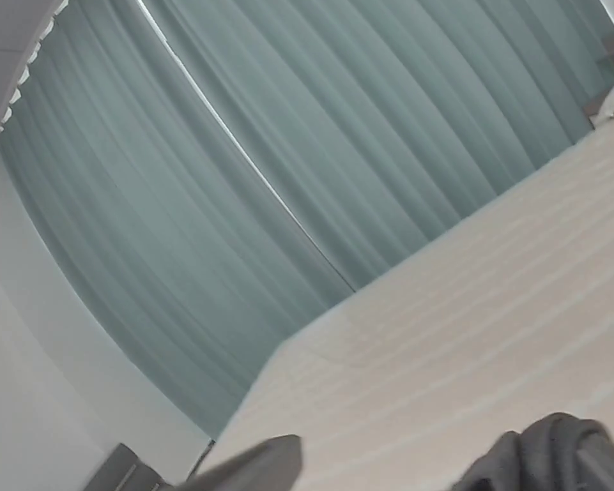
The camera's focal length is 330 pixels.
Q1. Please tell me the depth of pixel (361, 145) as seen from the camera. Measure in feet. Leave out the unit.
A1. 5

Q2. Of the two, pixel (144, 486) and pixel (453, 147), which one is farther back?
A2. pixel (144, 486)

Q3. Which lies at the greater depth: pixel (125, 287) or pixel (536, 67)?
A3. pixel (125, 287)

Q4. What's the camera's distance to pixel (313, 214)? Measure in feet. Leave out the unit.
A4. 5

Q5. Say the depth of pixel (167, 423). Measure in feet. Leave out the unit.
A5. 7

